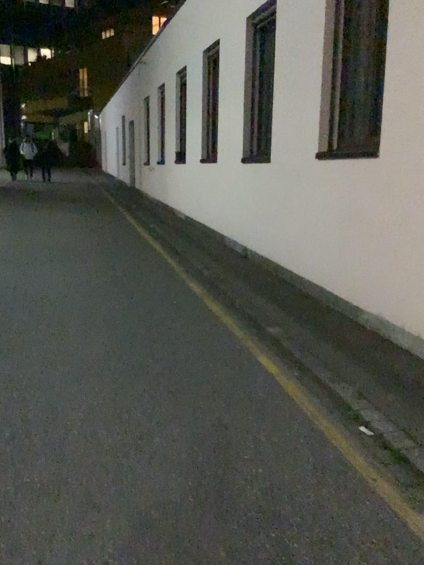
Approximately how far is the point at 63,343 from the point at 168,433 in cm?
157

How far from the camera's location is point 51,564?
212cm

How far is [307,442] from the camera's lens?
318 cm

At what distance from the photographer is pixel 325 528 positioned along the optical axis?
96.0 inches

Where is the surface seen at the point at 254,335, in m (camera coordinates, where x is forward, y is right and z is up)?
(4.91, 0.32, -0.41)

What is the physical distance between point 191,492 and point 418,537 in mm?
896

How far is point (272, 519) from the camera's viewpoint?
2476 mm

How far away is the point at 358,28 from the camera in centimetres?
506

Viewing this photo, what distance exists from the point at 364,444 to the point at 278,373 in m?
1.03

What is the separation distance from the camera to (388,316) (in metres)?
4.70

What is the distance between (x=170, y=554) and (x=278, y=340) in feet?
8.82

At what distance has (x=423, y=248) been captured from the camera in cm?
420

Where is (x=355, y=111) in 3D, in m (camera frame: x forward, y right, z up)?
(5.08, 1.12, 1.34)

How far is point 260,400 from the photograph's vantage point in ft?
12.1

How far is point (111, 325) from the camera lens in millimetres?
4962

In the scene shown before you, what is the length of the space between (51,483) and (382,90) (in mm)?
3553

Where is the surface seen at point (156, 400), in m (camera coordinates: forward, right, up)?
(3.60, -0.32, -0.67)
